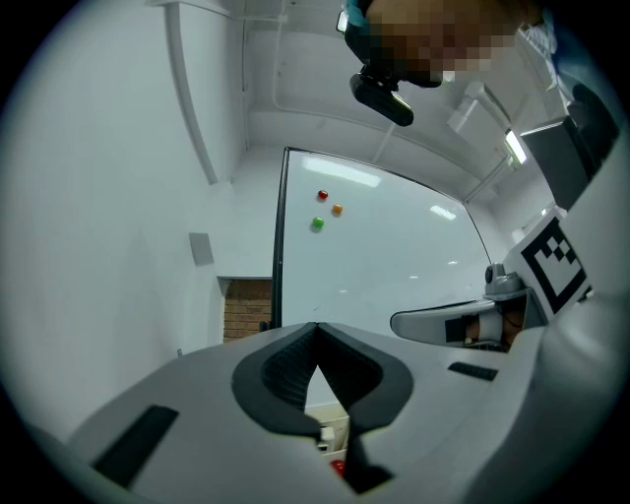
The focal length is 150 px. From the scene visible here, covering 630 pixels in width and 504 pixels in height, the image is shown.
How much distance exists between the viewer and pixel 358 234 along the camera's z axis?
1.248 ft

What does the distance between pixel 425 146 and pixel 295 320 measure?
2.70 metres

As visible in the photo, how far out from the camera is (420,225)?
471mm

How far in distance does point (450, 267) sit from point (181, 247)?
1317 mm

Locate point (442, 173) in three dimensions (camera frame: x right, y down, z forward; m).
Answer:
(2.245, -1.389, 1.976)

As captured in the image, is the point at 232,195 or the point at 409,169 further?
the point at 409,169

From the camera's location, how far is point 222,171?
3.480ft

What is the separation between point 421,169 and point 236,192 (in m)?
2.71

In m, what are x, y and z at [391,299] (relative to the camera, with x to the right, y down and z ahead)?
(0.180, 0.114, 0.323)

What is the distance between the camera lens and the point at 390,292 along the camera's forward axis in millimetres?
330

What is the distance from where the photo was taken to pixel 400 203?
495mm

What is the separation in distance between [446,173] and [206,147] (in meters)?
3.39

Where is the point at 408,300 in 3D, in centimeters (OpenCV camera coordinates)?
(23.4, 12.4, 33.1)

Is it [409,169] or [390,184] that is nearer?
[390,184]

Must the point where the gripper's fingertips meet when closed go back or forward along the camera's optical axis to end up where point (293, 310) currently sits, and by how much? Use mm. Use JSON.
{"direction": "forward", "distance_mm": 158}

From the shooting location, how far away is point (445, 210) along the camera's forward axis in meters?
0.60

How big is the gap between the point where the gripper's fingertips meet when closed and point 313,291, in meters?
0.18

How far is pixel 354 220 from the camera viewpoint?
0.40 metres

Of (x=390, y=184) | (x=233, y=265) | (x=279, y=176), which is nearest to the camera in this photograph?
(x=390, y=184)

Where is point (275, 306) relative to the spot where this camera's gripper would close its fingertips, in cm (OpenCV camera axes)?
(-8.3, 4.8, 15.1)

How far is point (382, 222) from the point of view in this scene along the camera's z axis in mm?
421

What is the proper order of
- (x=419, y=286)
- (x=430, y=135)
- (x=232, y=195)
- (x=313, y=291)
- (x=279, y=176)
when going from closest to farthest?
(x=313, y=291) → (x=419, y=286) → (x=232, y=195) → (x=279, y=176) → (x=430, y=135)

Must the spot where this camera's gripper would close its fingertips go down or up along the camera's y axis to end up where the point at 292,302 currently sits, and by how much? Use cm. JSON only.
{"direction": "down", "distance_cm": 4.4}

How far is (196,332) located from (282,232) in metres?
0.91

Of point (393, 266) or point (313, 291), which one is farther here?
point (393, 266)

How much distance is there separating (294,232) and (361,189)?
0.966 ft

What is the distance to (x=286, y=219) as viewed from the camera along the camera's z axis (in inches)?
13.73
